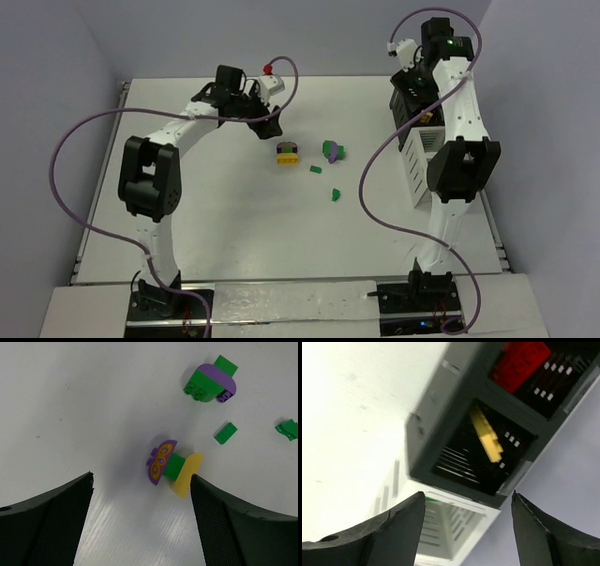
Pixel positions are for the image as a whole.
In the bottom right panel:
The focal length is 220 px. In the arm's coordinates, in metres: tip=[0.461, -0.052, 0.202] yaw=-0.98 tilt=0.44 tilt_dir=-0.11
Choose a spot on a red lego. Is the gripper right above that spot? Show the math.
Red lego: pixel (519, 359)
Going straight down, the gripper lands at: (433, 415)
Error right in the image ≈ 0.093 m
Error up in the image ≈ 0.070 m
Image right, in the arm's axes = (cos(yaw), sin(yaw)) = (cos(-0.98), sin(-0.98)) = (0.557, -0.830)
Image up, in the arm's axes = (-sin(yaw), cos(yaw)) = (0.830, 0.557)
Move = error right · image right + error up · image up = 0.093 · (0.557, -0.830) + 0.070 · (0.830, 0.557) = (0.110, -0.038) m
Target = tip + move = (0.461, -0.052) + (0.110, -0.038) = (0.571, -0.090) m
Length of the move = √(0.110² + (-0.038)²) = 0.116 m
Lined up (within 0.02 m)? 0.116 ≥ 0.02, so no
